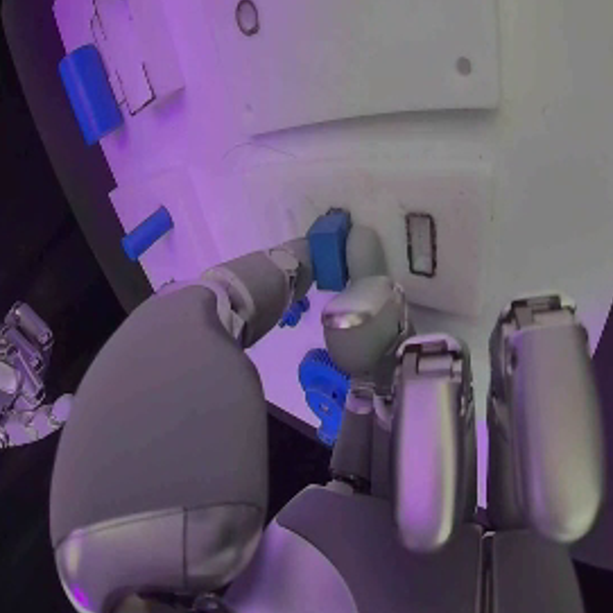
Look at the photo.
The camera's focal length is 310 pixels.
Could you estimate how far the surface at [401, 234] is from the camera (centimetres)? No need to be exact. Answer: 12
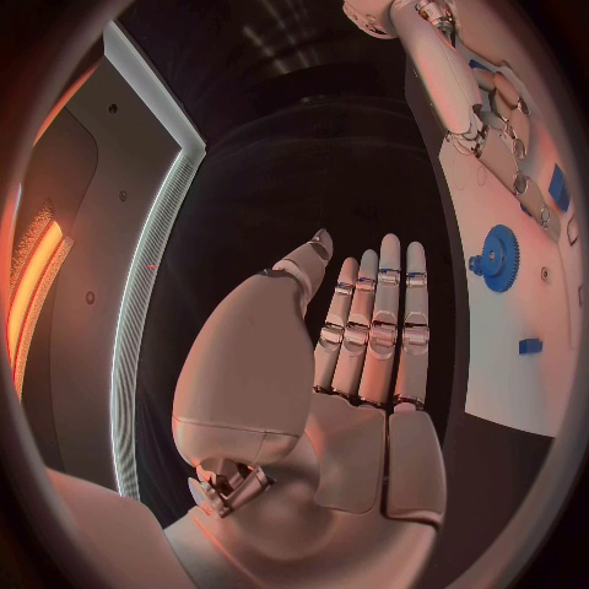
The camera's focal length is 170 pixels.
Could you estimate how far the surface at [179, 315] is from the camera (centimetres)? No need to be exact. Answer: 79
